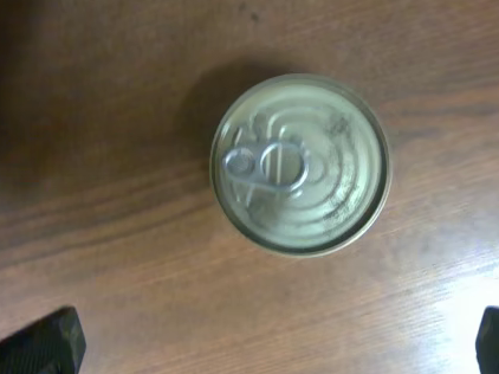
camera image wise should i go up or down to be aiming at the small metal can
Up
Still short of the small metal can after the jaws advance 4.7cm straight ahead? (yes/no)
Yes
